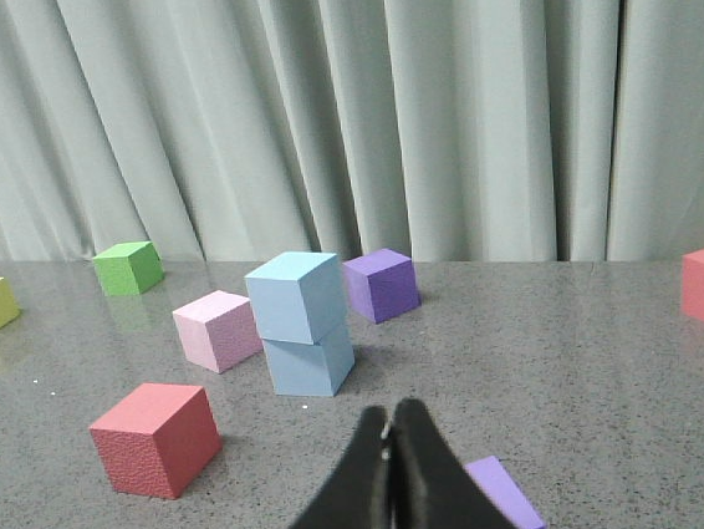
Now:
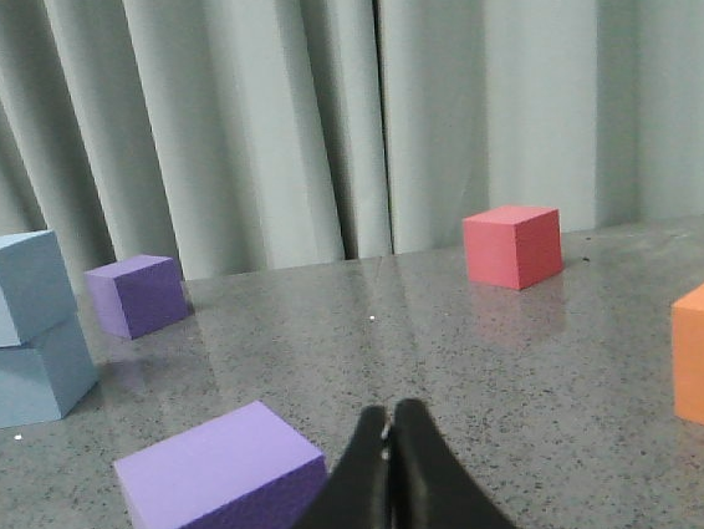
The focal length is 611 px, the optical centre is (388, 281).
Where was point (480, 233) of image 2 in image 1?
[700, 275]
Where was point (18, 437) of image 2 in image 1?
[305, 406]
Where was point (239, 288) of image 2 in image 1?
[459, 279]
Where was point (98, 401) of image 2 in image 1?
[357, 385]
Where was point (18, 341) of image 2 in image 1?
[311, 341]
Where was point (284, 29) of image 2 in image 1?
[527, 47]
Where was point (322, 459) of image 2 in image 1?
[544, 528]
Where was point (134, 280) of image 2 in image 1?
[382, 277]
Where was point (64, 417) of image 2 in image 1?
[334, 395]
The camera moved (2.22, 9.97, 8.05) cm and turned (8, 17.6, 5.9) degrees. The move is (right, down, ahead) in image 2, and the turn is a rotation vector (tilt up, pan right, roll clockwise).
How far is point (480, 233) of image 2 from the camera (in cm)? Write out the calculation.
Match in image 1: (700, 275)
Lens distortion: small
Corrected for the turn = (700, 275) rotated by (-8, -17.6, -5.9) degrees = (493, 338)
Parallax in y = 338 - 233 = 105 px
Pixels from centre = 338 - 281 = 57 px
Depth = (focal length * move down - pixels from centre * move ahead) / parallax = (611 * 9.97 - 57 * 8.05) / 105 = (6091.67 - 458.85) / 105 = 5632.82 / 105 = 53.6 cm
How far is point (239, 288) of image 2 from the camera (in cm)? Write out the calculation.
Match in image 1: (459, 279)
Lens distortion: small
Corrected for the turn = (459, 279) rotated by (-8, -17.6, -5.9) degrees = (273, 368)
Parallax in y = 368 - 288 = 80 px
Pixels from centre = 368 - 281 = 87 px
Depth = (focal length * move down - pixels from centre * move ahead) / parallax = (611 * 9.97 - 87 * 8.05) / 80 = (6091.67 - 700.35) / 80 = 5391.32 / 80 = 67.4 cm
